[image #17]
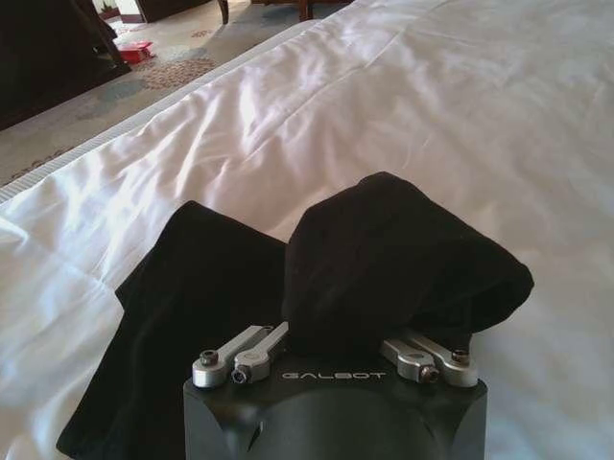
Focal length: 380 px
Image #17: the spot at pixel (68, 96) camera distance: 104.7 in
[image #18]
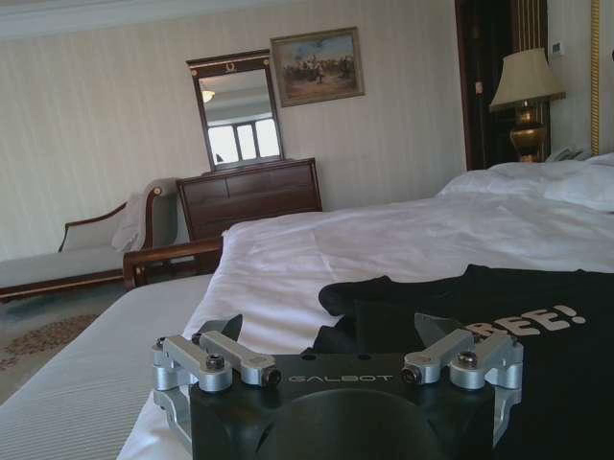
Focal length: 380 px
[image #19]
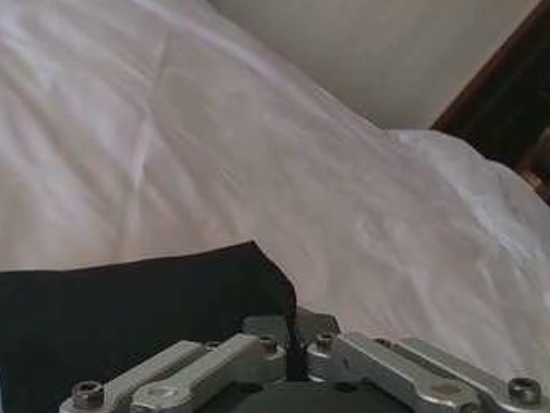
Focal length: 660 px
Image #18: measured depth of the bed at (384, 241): 40.5 in
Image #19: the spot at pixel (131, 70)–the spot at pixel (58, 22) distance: 4.1 in
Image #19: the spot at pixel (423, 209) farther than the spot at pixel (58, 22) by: 14.0 in
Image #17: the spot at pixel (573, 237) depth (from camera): 12.3 in
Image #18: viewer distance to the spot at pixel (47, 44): 126.6 in
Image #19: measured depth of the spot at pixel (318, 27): 133.7 in
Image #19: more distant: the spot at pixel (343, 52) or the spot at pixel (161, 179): The spot at pixel (343, 52)
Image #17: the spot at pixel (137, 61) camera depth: 120.2 in
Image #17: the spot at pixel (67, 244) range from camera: 15.7 in
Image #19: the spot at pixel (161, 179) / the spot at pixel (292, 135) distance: 15.9 in
